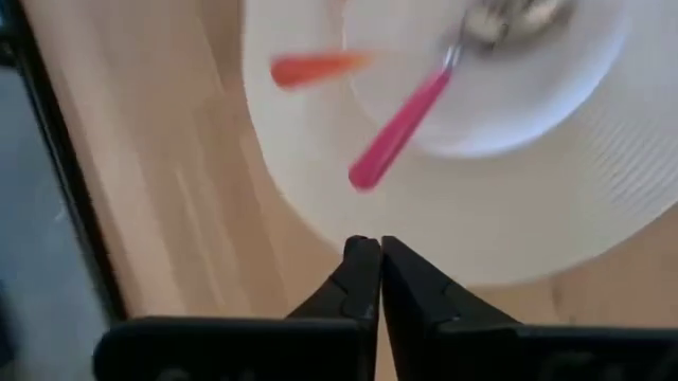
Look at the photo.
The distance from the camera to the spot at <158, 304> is 415 millimeters.
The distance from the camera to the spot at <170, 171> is 367 millimeters.
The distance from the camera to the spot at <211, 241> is 365 millimeters.
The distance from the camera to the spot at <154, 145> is 368 millimeters.
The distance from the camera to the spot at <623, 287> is 240 millimeters.
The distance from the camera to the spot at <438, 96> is 252 millimeters.
